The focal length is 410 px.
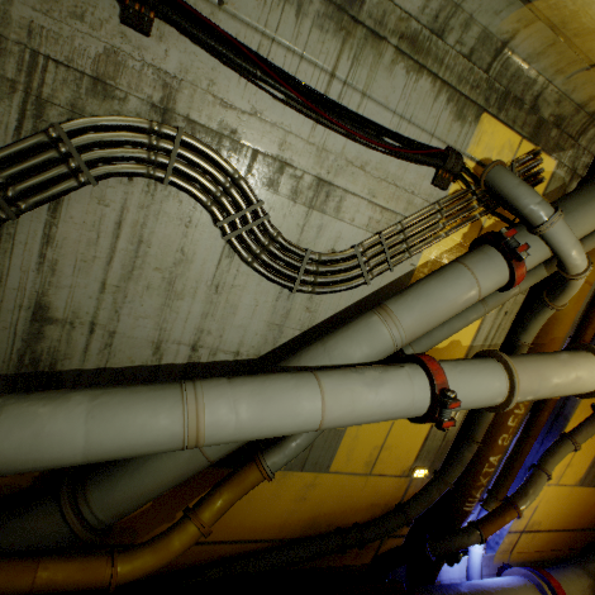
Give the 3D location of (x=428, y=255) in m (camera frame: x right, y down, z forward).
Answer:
(1.48, -0.47, 4.51)

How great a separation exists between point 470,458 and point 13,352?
18.1ft

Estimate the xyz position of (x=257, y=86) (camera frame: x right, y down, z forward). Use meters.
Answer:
(-0.31, -1.70, 3.38)

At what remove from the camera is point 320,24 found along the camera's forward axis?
3440mm

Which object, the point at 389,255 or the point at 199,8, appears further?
the point at 389,255

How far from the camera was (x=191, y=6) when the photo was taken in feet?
10.1

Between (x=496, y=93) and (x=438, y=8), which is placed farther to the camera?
(x=496, y=93)

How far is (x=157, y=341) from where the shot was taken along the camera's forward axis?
377cm

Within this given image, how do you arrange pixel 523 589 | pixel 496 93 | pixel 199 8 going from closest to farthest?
1. pixel 199 8
2. pixel 496 93
3. pixel 523 589

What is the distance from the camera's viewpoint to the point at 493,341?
5.30 meters

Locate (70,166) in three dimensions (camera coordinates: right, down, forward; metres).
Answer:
(-1.65, -0.95, 3.08)

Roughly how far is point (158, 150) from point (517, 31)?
346 cm

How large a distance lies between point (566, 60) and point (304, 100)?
274cm

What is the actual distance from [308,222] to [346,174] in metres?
0.58

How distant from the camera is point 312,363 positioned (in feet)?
11.9

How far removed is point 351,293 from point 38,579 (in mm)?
3487

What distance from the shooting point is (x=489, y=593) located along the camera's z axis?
554 centimetres

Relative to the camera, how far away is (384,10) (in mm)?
3574

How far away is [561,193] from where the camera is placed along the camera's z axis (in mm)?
4910

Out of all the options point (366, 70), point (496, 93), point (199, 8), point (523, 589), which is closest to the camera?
point (199, 8)

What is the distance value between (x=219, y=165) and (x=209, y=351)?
1718 mm

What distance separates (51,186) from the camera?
3104 mm

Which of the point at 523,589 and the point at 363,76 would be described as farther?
the point at 523,589
